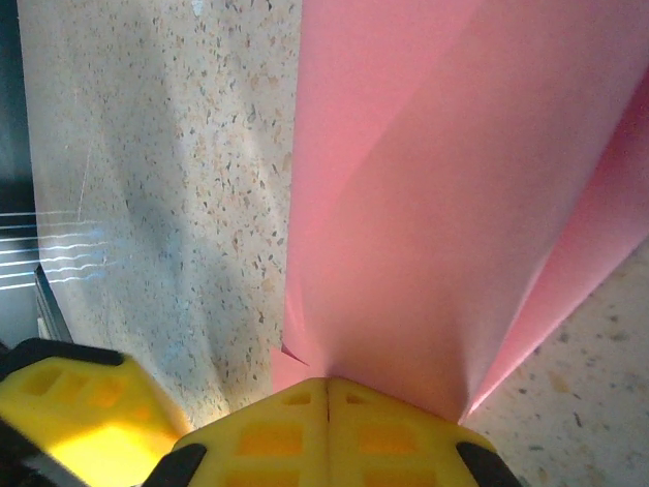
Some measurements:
Input: How much distance lies between point 539,362 and point 331,222, point to point?
A) 1.9 inches
B) 2.8 inches
C) 4.0 inches
D) 5.7 inches
Output: A
Input: Let me know the depth of point 25,213.
A) 14.3 inches
B) 6.0 inches
C) 9.3 inches
D) 22.2 inches
Output: D
Input: Which one is farther, camera-wise: point 539,362 or point 331,222?
A) point 539,362
B) point 331,222
Output: B
Input: 20 inches — is point 110,130 closer than that to the camera?
A) No
B) Yes
Output: B
Input: Quick one: point 160,205 or point 489,149, which is farther out from the camera?
A) point 160,205
B) point 489,149
Output: A
Input: In this picture, how far from the camera is point 414,285?
A) 1.6 inches
B) 3.0 inches
Output: B
